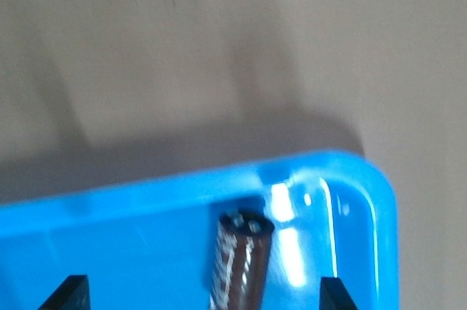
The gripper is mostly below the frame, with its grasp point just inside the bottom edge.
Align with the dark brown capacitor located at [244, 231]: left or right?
right

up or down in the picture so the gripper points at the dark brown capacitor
up

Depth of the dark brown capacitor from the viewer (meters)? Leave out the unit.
0.194

